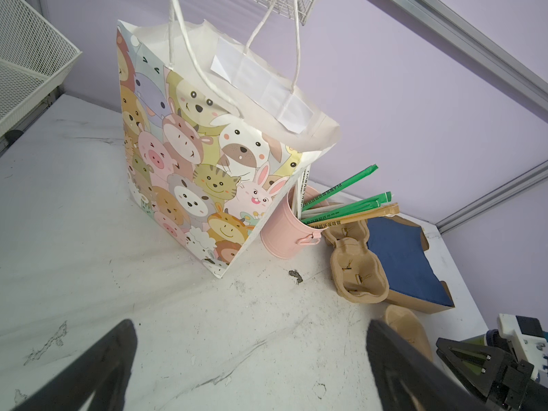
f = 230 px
[INFO] depth order the spot at pixel (x=185, y=370) vs the animal-print paper bag at (x=202, y=160) - farther: the spot at pixel (x=185, y=370)
[INFO] extra depth of the spot at pixel (x=422, y=209) over the spot at pixel (x=190, y=296): 18.6 inches
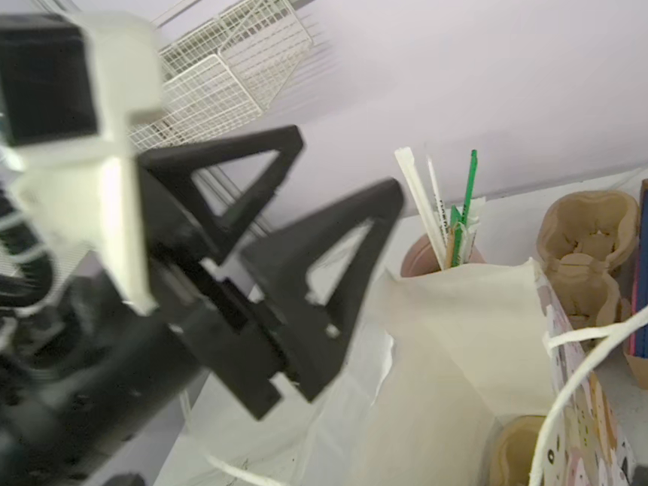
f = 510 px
[INFO] depth order the spot at pixel (x=471, y=315) vs the spot at pixel (x=311, y=304) - farther: the spot at pixel (x=471, y=315)
[INFO] extra depth of the spot at pixel (x=443, y=25) over the spot at pixel (x=503, y=306): 10.8 inches
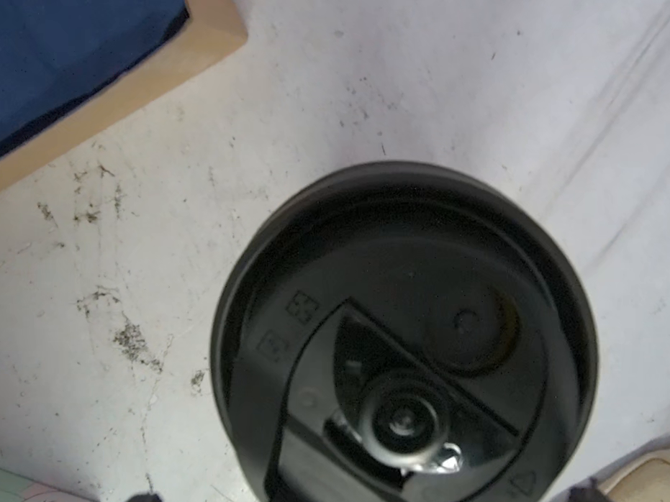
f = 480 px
[INFO] depth order the spot at pixel (x=578, y=57) vs the spot at pixel (x=568, y=427) - farther: the spot at pixel (x=578, y=57)
